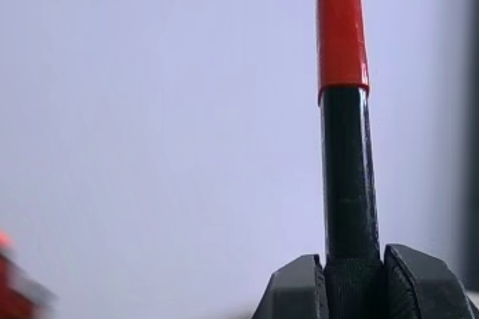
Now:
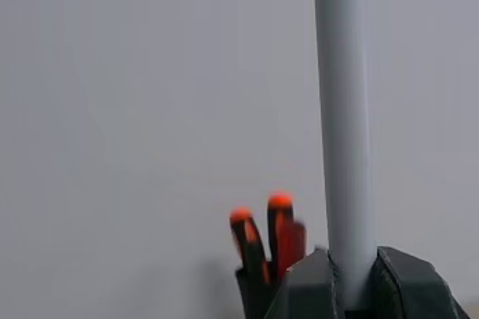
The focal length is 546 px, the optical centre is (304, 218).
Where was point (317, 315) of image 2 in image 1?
on the gripper
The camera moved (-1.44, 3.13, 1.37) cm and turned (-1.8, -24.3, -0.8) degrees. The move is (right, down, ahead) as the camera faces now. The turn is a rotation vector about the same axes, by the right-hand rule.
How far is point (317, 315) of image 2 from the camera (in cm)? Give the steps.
Same point in image 1: it moves with the camera, so can't triangulate
Depth by eye: about 7.2 cm
